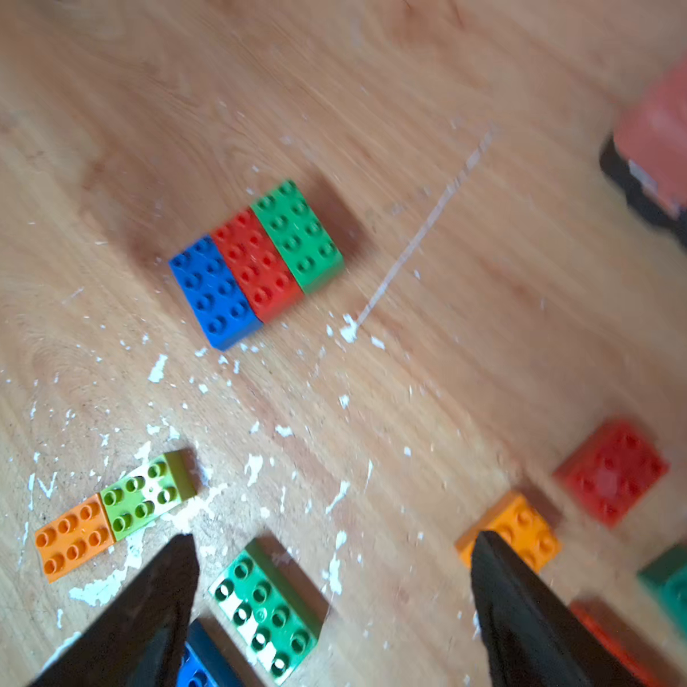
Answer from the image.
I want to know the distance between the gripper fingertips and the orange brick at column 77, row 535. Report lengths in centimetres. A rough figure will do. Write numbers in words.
twenty-three centimetres
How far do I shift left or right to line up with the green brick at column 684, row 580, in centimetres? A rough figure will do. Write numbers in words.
right by eighteen centimetres
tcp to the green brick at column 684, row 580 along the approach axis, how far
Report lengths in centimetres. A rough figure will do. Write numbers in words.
seven centimetres
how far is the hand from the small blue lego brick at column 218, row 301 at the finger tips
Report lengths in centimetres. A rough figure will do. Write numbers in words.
eighteen centimetres
